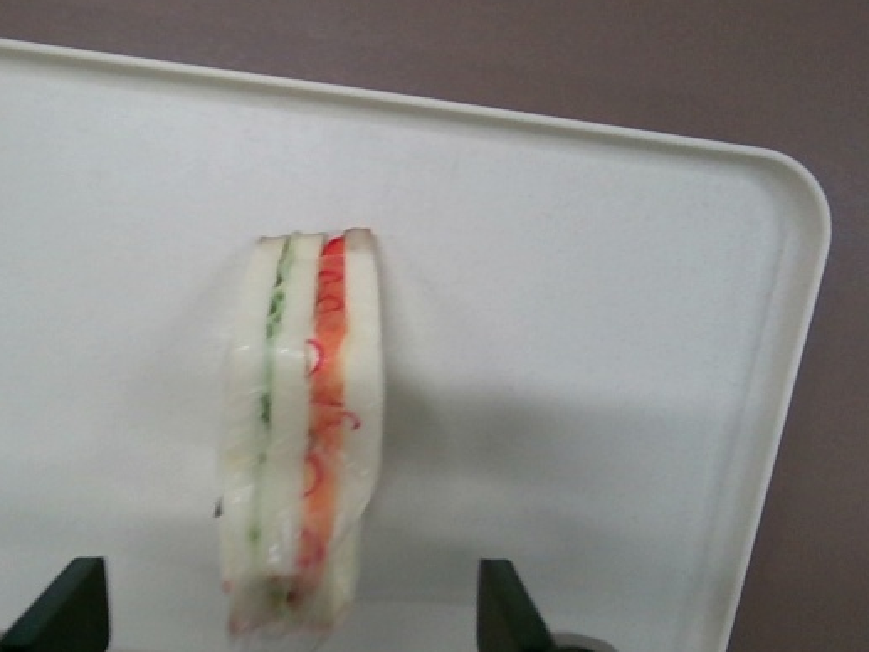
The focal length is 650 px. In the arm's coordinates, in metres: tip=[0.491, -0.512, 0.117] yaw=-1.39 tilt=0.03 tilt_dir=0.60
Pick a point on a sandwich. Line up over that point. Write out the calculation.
Sandwich: pixel (305, 431)
Going straight down, the gripper lands at: (308, 520)
Offset right in the picture: about -0.002 m
Offset up in the picture: about 0.025 m
Picture right, in the arm's axes = (cos(yaw), sin(yaw)) = (cos(-1.39), sin(-1.39)) = (0.180, -0.984)
Picture up, in the arm's axes = (-sin(yaw), cos(yaw)) = (0.984, 0.180)
Move = offset right * picture right + offset up * picture up = -0.002 * (0.180, -0.984) + 0.025 * (0.984, 0.180) = (0.024, 0.006) m
Goal = tip + move = (0.491, -0.512) + (0.024, 0.006) = (0.515, -0.506) m
Length of the move = sqrt(0.024^2 + 0.006^2) = 0.025 m
Already lined up (within 0.02 m)? 0.025 >= 0.02, so no
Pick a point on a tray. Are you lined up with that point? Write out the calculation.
Tray: pixel (7, 252)
Going straight down, the gripper lands at: (308, 520)
Offset right in the picture: about -0.126 m
Offset up in the picture: about 0.083 m
Picture right, in the arm's axes = (cos(yaw), sin(yaw)) = (cos(-1.39), sin(-1.39)) = (0.180, -0.984)
Picture up, in the arm's axes = (-sin(yaw), cos(yaw)) = (0.984, 0.180)
Move = offset right * picture right + offset up * picture up = -0.126 * (0.180, -0.984) + 0.083 * (0.984, 0.180) = (0.059, 0.139) m
Goal = tip + move = (0.491, -0.512) + (0.059, 0.139) = (0.550, -0.373) m
Length of the move = sqrt(0.059^2 + 0.139^2) = 0.151 m
Lined up (within 0.02 m)? 0.151 >= 0.02, so no
